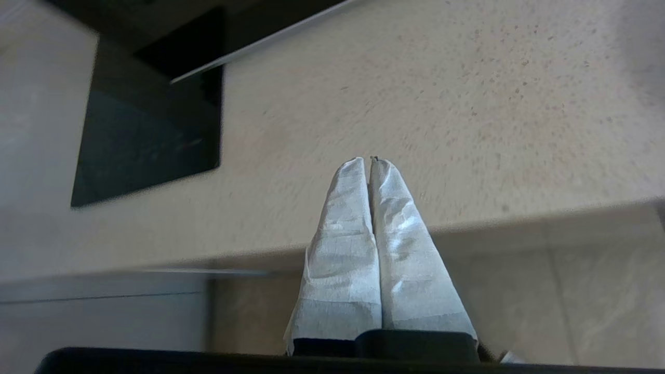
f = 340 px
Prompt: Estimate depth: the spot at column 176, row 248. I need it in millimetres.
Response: Around 371 mm.

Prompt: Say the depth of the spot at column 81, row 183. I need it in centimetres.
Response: Around 49.9 cm.

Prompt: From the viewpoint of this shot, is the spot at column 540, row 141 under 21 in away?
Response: Yes.

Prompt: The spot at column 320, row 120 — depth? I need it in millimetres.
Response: Around 346 mm.

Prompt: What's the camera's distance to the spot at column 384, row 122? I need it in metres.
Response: Around 0.315 m.

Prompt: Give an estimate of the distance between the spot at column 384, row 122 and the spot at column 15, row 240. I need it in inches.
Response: Around 26.7 in.

